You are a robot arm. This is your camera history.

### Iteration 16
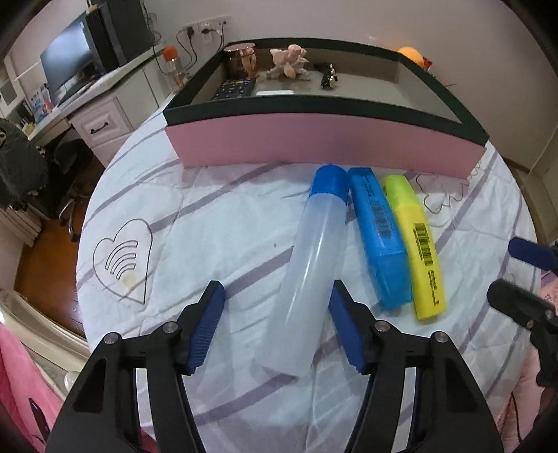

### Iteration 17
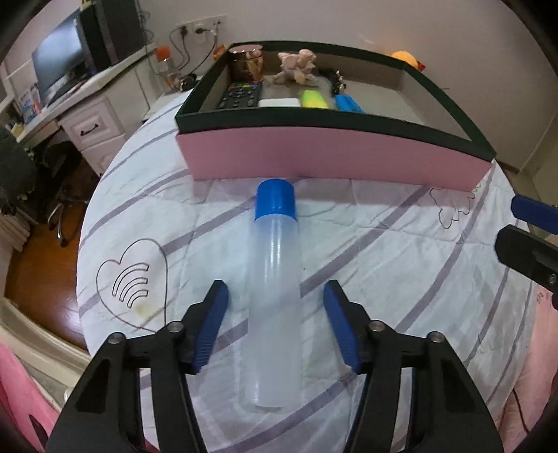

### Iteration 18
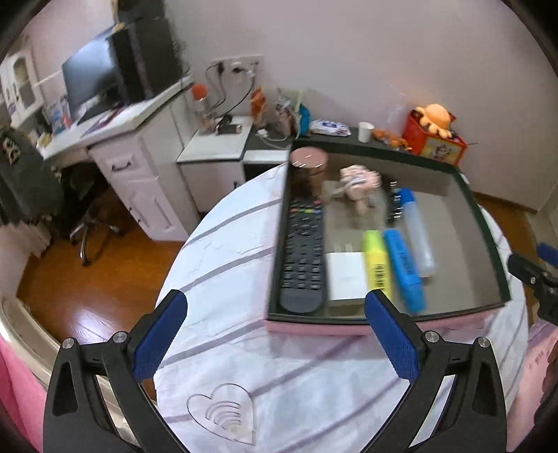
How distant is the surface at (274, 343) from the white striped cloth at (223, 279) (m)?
0.08 metres
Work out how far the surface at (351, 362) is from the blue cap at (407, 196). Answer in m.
0.22 metres
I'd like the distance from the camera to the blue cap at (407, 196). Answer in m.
0.25 metres
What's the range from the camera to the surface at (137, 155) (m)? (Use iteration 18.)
0.63 metres
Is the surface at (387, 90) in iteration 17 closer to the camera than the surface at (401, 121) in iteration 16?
no
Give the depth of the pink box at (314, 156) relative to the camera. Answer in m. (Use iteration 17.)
0.14 metres
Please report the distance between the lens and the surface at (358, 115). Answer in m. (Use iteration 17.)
0.11 metres
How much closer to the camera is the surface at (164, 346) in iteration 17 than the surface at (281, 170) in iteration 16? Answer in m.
0.10 metres
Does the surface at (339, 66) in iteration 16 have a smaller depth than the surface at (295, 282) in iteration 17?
no
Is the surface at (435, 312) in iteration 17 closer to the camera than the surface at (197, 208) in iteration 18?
yes
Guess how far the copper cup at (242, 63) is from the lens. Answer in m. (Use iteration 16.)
0.22 metres
